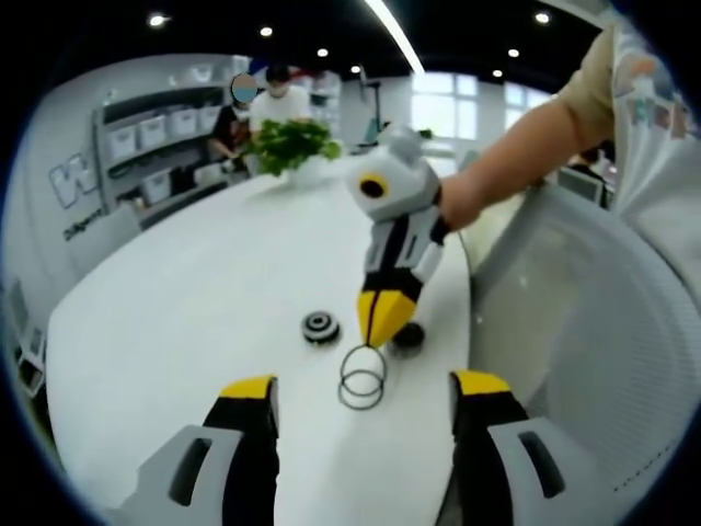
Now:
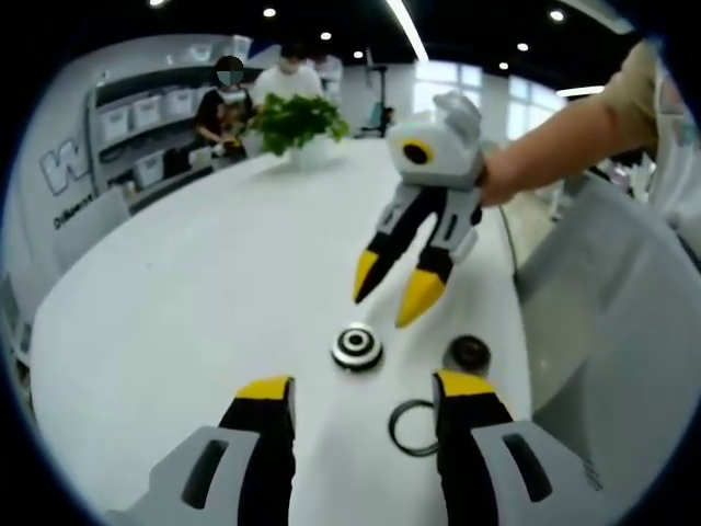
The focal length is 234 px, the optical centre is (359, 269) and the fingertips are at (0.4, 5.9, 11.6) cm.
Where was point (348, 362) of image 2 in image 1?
[314, 336]
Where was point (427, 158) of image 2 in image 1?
[383, 190]
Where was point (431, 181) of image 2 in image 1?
[388, 210]
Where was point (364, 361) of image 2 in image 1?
[325, 335]
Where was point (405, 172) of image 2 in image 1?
[366, 207]
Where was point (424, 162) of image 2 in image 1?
[380, 195]
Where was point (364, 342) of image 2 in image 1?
[324, 321]
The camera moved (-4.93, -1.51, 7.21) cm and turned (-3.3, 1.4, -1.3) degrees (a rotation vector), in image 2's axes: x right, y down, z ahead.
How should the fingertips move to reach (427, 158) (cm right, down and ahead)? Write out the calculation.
In image 1: (383, 190)
Lens distortion: too large to triangulate
Estimated depth ≈ 16.6 cm
Right of the camera ≈ 5.4 cm
Down from the camera ≈ -8.9 cm
From the fingertips = (right, down, depth) - fingertips = (5.4, -8.9, 16.6) - (0.4, 5.9, 11.6) = (5.0, -14.8, 5.0) cm
Between the fingers? no
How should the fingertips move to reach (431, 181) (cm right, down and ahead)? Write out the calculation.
In image 1: (388, 210)
Lens distortion: too large to triangulate
Estimated depth ≈ 19.1 cm
Right of the camera ≈ 6.4 cm
Down from the camera ≈ -7.9 cm
From the fingertips = (right, down, depth) - fingertips = (6.4, -7.9, 19.1) - (0.4, 5.9, 11.6) = (6.0, -13.8, 7.5) cm
Between the fingers? no
